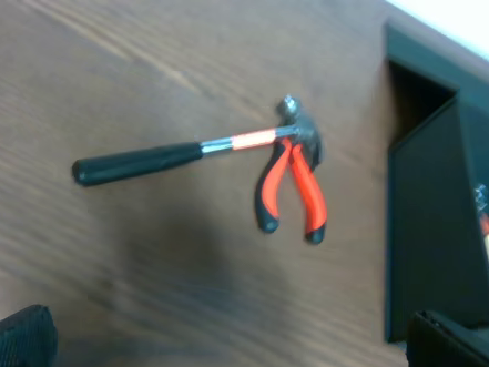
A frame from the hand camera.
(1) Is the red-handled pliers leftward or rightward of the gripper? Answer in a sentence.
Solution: That's right.
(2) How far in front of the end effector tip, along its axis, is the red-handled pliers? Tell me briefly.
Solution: Approx. 19.7 centimetres.
